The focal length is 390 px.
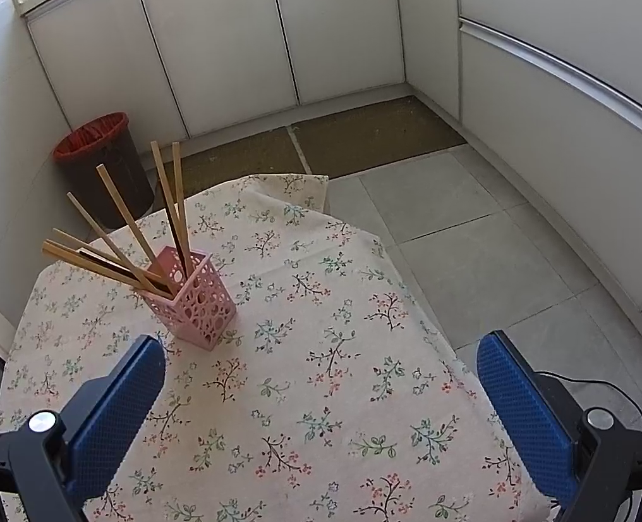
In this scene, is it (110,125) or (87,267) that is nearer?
(87,267)

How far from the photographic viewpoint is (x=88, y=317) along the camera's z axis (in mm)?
522

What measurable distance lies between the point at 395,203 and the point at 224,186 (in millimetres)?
485

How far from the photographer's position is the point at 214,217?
62.1 centimetres

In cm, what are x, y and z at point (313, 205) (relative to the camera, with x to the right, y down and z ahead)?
(-1.4, -10.2, 72.1)

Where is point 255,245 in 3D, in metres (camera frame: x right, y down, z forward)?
(-0.097, -0.023, 0.574)

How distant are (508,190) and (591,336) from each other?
18.56 inches

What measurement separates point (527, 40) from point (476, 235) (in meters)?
0.458

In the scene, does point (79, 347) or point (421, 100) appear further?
point (421, 100)

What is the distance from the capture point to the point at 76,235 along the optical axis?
1.063 m

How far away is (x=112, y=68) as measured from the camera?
3.327 ft

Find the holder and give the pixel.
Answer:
(198, 297)

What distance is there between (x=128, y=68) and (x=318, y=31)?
0.638m

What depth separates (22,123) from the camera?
812mm

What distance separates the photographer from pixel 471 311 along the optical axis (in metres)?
0.728

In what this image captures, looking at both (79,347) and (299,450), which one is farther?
(79,347)

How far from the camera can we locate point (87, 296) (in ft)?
1.818

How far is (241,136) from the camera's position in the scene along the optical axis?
53.19 inches
